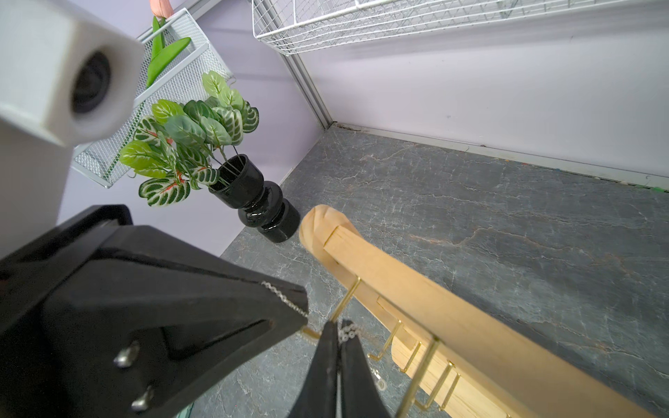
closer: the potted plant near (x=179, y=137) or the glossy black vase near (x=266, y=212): The potted plant
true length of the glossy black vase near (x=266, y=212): 19.5 cm
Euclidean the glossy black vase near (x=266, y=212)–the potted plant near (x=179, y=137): 18.6 cm
